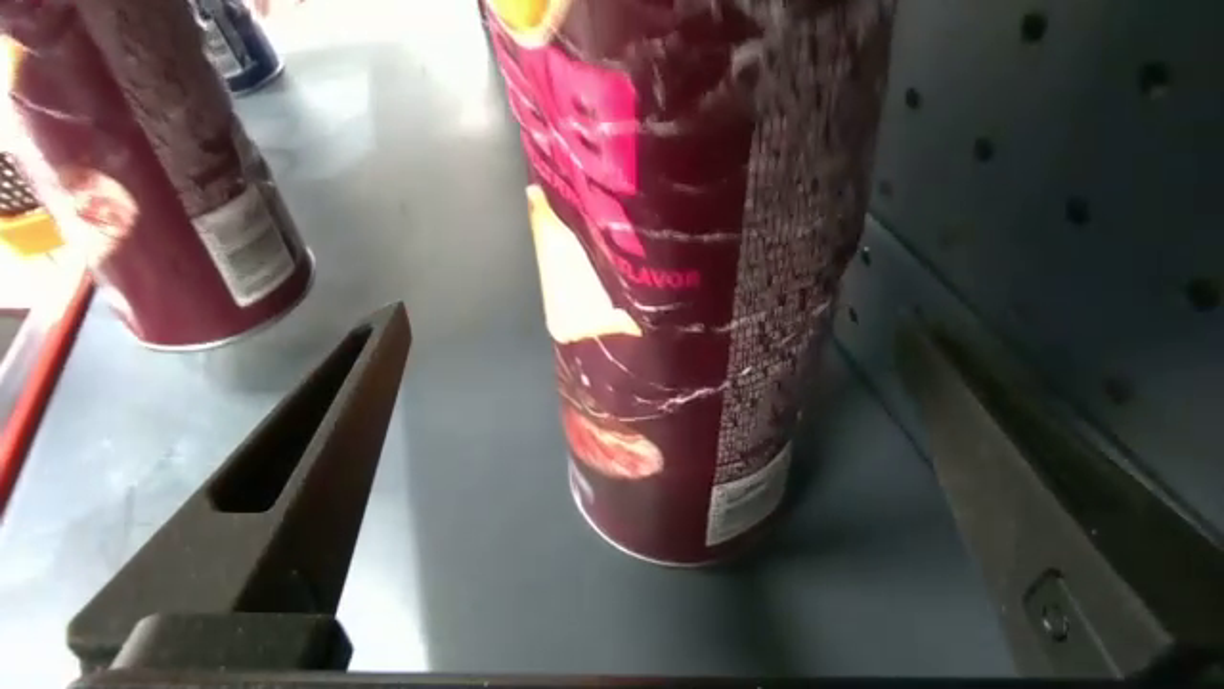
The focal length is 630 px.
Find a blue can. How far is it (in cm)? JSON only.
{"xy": [240, 50], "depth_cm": 40.4}
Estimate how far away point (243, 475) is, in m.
0.082
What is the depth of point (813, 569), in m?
0.174
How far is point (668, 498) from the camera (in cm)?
14.8
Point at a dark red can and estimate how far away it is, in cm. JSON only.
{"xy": [142, 161], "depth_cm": 17.1}
